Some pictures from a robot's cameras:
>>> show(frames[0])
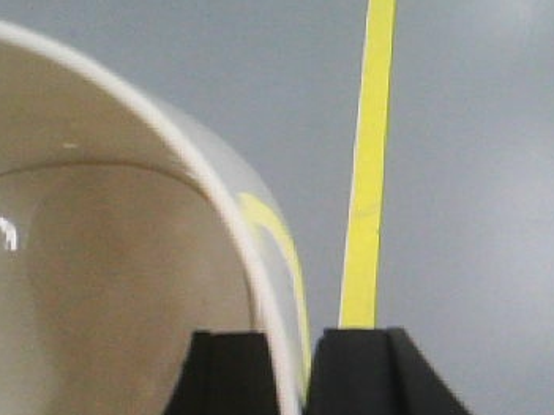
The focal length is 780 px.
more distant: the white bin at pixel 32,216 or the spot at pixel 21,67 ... The white bin at pixel 32,216
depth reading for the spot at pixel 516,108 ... 1.43 m
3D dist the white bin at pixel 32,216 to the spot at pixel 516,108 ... 1.33 m
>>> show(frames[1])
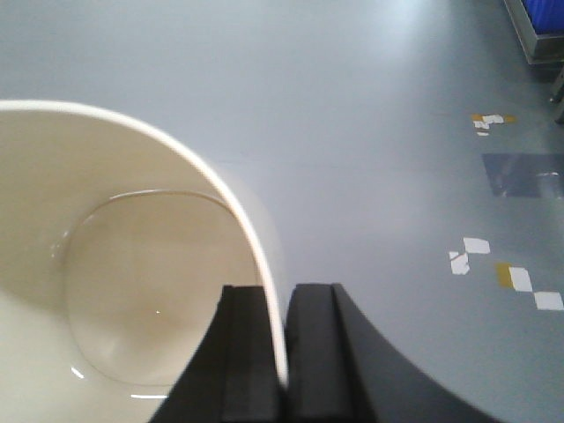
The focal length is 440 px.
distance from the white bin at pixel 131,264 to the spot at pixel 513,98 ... 1.71 m
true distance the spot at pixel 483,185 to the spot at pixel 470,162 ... 0.10 m
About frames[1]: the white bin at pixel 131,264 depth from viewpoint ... 0.18 m
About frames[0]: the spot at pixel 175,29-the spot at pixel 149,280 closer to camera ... The spot at pixel 149,280
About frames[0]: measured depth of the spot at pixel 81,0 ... 1.44 m
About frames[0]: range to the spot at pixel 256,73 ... 1.52 m
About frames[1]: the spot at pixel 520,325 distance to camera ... 1.07 m
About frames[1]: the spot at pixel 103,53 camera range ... 1.74 m
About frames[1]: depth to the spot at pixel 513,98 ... 1.59 m
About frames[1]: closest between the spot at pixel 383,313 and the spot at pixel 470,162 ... The spot at pixel 383,313
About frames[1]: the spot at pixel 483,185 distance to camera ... 1.35 m
